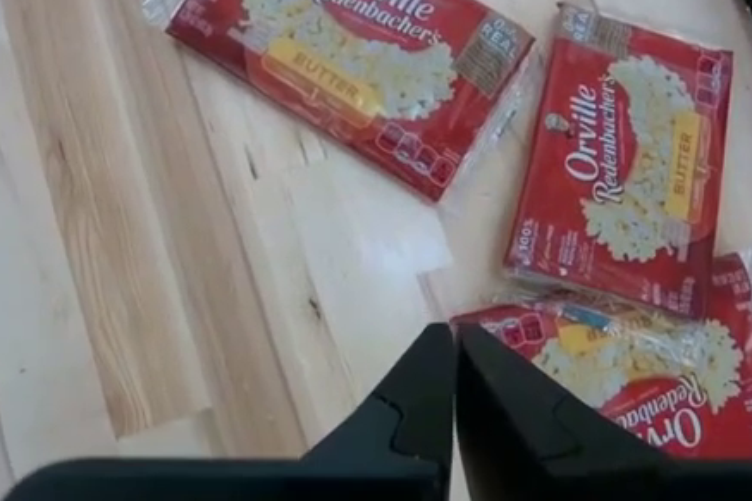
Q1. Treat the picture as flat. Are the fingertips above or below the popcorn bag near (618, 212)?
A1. below

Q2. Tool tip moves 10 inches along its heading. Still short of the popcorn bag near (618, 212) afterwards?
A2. no

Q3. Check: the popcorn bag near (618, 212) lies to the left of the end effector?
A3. no

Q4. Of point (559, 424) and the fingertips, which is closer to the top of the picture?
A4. the fingertips

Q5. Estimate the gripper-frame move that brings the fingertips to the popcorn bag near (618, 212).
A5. right: 4.0 inches; down: 1.0 inches; forward: 7.1 inches

